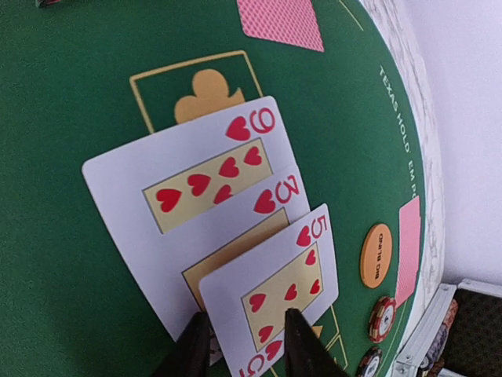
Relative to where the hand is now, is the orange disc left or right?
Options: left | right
right
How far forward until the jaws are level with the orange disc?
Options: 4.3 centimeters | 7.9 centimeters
7.9 centimeters
